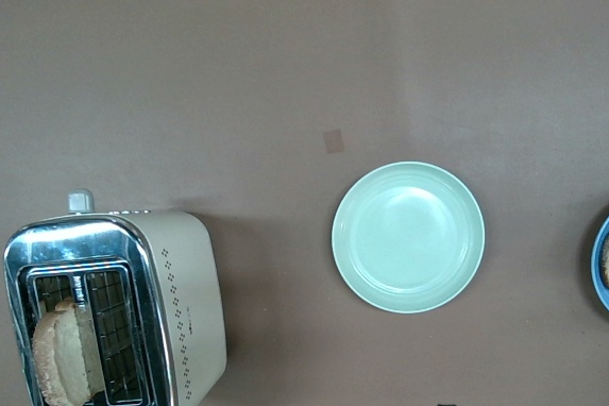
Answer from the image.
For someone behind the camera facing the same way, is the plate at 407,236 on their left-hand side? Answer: no
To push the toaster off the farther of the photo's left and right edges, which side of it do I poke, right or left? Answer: left
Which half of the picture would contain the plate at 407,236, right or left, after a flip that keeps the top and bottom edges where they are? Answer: left
